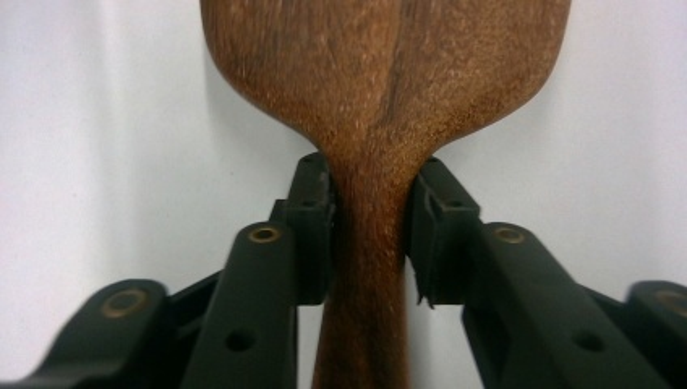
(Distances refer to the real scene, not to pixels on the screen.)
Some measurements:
the point at <345, 253> ↔ the point at <605, 367> distance ... 4.9 centimeters
the point at <345, 253> z-depth ... 8.0 centimeters
farther of the point at <564, 112> and the point at <616, 347> ... the point at <564, 112>
